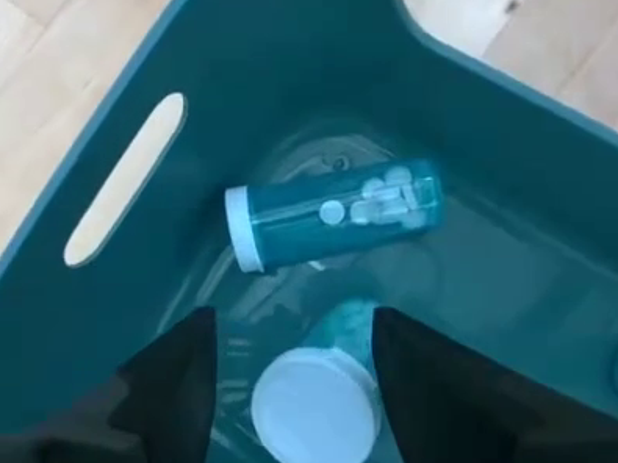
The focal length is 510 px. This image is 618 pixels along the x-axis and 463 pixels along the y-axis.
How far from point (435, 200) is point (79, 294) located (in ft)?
0.338

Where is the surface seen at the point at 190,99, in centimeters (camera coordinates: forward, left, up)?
(11.7, 2.8, 3.1)

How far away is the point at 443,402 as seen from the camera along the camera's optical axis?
0.076 metres

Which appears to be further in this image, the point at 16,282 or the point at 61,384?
the point at 61,384

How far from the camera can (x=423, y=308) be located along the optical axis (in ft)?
0.542

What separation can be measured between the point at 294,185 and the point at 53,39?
0.375 feet

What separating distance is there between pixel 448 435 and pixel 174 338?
1.82 inches

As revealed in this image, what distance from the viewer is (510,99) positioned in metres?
0.126

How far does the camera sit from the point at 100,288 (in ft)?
0.414

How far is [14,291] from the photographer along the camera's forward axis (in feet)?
0.317

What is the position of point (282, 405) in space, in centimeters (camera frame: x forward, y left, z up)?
(10.5, 0.6, -3.7)

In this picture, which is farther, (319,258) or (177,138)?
(319,258)

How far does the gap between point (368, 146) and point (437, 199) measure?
0.099 feet

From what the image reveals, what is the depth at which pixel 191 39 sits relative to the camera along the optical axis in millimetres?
105

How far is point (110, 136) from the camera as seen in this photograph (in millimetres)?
100

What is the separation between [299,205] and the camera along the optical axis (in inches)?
5.86

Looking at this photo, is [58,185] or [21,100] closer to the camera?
[58,185]

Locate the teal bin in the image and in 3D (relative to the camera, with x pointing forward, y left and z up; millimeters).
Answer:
(263, 114), at (150, 14, 34)
